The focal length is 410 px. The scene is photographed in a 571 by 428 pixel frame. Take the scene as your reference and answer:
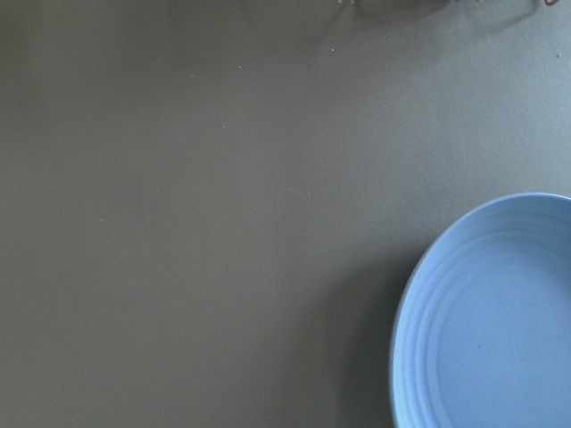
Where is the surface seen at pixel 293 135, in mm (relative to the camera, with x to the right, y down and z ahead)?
(5, -54, 275)

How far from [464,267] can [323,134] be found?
0.13 meters

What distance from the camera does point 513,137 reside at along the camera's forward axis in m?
0.31

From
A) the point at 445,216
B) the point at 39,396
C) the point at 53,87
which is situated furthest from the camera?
the point at 445,216

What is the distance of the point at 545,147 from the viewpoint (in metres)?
0.32

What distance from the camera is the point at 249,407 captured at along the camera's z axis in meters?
0.24

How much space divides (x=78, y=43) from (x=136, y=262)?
14.2cm

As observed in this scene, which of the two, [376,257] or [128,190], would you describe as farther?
[376,257]

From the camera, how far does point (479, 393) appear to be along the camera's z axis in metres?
0.27

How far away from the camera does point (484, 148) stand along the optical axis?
306 mm

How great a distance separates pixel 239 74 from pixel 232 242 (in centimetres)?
11.2

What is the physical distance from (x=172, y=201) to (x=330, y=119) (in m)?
0.12

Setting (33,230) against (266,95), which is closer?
(33,230)

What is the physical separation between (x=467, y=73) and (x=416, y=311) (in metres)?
0.19

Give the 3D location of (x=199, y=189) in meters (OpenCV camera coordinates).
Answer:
(-0.053, -0.017, 0.255)

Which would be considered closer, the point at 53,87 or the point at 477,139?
the point at 53,87

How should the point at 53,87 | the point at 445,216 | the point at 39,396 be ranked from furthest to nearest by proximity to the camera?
the point at 445,216 > the point at 53,87 > the point at 39,396

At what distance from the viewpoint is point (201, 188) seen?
256 mm

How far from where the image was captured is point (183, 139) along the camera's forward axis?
10.19 inches

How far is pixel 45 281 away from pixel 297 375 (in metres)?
0.15

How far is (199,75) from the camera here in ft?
0.88

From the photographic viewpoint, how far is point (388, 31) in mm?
306

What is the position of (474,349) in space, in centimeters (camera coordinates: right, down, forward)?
(12.4, 8.8, 27.4)
